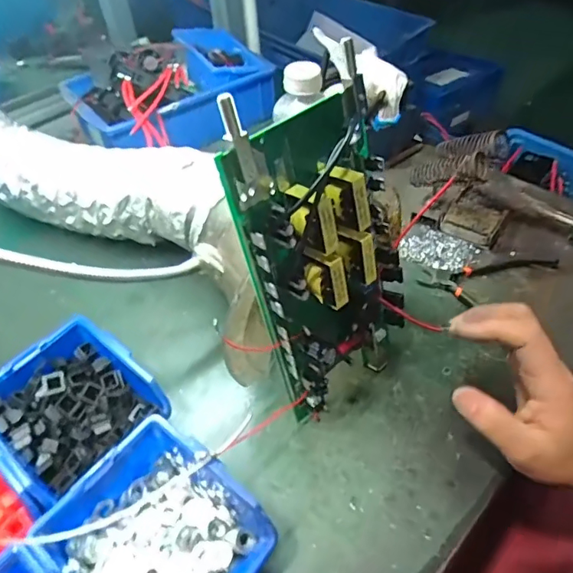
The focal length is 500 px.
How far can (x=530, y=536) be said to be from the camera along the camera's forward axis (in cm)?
56.0

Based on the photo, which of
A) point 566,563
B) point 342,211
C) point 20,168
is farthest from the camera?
point 20,168

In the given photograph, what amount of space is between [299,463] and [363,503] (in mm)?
62

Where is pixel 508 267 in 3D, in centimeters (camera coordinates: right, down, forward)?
(25.8, -2.2, 57.7)

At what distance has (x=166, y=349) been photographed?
52.4 centimetres

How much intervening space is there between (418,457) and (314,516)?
10.3 cm

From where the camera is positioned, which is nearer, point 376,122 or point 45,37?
point 376,122

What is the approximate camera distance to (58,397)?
0.440 metres

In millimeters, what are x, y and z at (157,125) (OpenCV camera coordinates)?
(-180, -225, 692)

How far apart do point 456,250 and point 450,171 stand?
3.76 inches

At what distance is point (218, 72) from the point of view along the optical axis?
2.446 ft

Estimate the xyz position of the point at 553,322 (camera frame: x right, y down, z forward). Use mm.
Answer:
(284, 39, 528)

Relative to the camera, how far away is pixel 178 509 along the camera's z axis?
385 millimetres

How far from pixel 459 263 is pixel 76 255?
1.540 feet

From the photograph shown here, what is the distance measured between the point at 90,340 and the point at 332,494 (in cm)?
25.9

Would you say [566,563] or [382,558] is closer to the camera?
[382,558]

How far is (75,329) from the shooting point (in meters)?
0.466

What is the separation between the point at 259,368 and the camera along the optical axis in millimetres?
450

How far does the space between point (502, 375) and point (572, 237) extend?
229 millimetres

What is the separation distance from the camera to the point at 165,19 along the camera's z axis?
1.016 meters

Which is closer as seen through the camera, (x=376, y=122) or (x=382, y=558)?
(x=382, y=558)

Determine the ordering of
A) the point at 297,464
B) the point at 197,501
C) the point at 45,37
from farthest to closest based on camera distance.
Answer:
the point at 45,37 > the point at 297,464 > the point at 197,501

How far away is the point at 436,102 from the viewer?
79.69 inches
